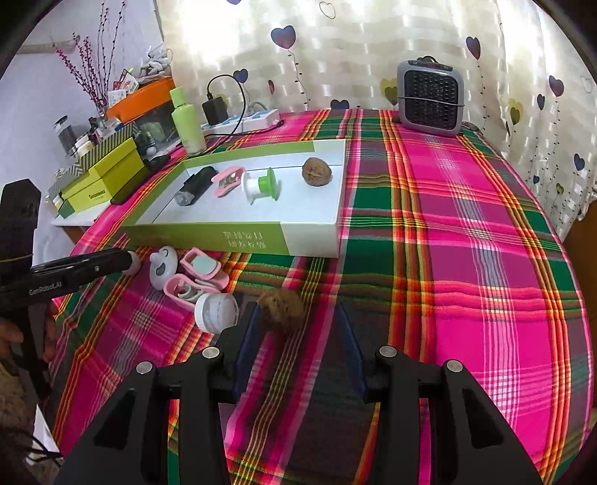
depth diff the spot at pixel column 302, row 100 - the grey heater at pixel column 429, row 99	0.239 m
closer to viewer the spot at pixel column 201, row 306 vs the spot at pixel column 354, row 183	the spot at pixel column 201, row 306
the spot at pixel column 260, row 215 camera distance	0.224 m
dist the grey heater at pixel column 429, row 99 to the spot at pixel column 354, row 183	0.232 m
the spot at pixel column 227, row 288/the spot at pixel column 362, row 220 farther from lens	the spot at pixel column 362, row 220
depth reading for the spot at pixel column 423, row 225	0.178 m
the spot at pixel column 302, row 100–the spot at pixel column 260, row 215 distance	0.451 m
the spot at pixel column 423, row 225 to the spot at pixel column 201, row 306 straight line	0.184 m
